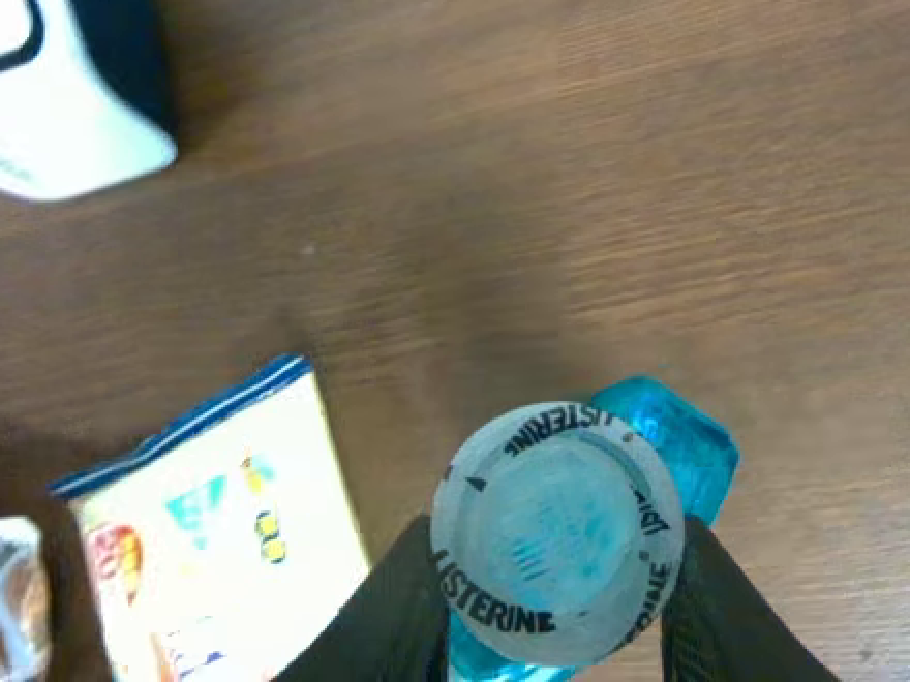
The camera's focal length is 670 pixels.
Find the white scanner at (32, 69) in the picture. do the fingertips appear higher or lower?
lower
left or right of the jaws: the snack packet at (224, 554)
left
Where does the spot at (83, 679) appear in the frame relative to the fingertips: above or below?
below
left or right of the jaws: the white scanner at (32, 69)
left
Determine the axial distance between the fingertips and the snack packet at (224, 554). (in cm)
about 11.3 cm
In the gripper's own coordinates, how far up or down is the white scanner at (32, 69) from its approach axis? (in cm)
up: 4.8 cm
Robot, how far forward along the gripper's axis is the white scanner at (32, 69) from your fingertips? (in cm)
about 20.3 cm
